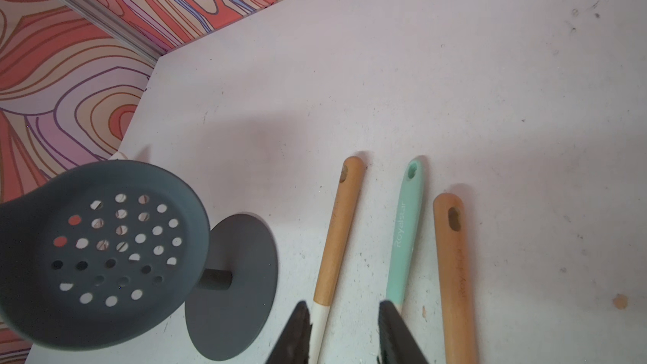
| side shift to align with the mint-green handle at <413, 182> (inches; use signs: + is left) | -2.3 |
| hand lateral shift for the wooden handle at <454, 266> (inches; positive means left) | -3.1 |
| forward end effector travel left to the wooden handle at <454, 266> (inches) | 2.9 |
| gripper approach offset of the mint-green handle at <413, 182> (inches) | 5.1 |
